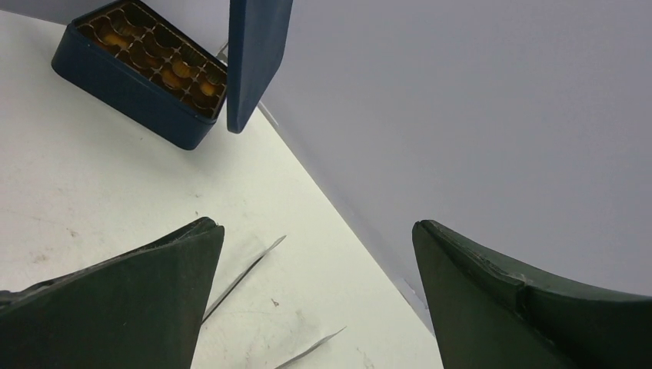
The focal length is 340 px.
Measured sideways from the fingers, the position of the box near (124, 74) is 223 mm to the left.
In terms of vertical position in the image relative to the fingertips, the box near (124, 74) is further up.
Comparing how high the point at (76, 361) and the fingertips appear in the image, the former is lower.
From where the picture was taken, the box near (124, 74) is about 376 mm away.
